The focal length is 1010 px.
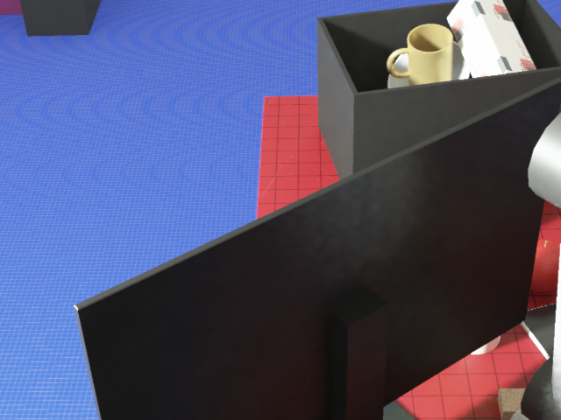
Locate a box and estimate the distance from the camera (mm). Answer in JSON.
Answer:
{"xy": [488, 38], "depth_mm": 1604}

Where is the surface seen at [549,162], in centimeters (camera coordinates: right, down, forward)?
(23.5, -4.2, 88.0)

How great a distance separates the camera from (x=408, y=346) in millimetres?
1182

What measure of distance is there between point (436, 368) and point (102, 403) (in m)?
0.49

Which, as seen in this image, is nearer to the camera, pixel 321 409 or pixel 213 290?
pixel 213 290

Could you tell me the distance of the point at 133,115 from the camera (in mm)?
3599

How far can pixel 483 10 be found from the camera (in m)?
1.64

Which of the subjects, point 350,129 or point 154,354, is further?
point 350,129

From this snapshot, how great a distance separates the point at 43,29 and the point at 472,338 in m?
3.18

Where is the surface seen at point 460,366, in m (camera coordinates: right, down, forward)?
(0.245, 0.212, 1.368)

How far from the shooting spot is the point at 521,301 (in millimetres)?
1296

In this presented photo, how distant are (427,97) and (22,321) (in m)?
1.63

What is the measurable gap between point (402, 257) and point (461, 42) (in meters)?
0.69

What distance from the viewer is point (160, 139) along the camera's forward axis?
346.9 centimetres

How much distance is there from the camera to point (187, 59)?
390.7 centimetres

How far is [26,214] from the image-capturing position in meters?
3.16

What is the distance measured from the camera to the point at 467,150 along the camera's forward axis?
106.0 cm

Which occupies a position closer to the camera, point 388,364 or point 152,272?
point 152,272
